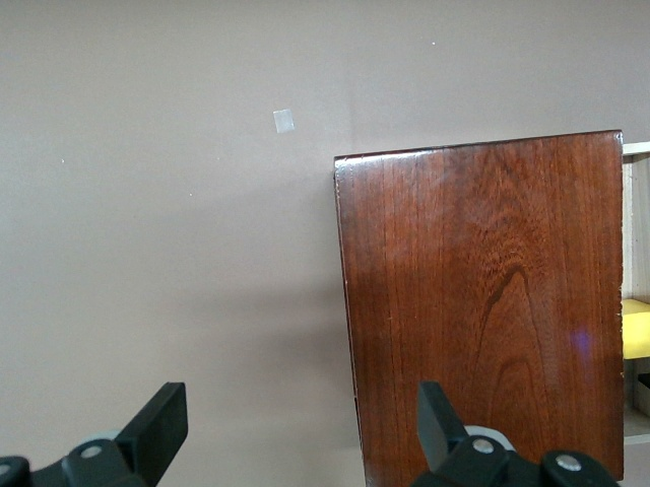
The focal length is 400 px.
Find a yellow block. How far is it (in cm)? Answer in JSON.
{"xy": [635, 309], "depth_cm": 41.7}
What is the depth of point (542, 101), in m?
0.54
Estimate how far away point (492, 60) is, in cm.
53.6
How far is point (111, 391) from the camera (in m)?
0.59
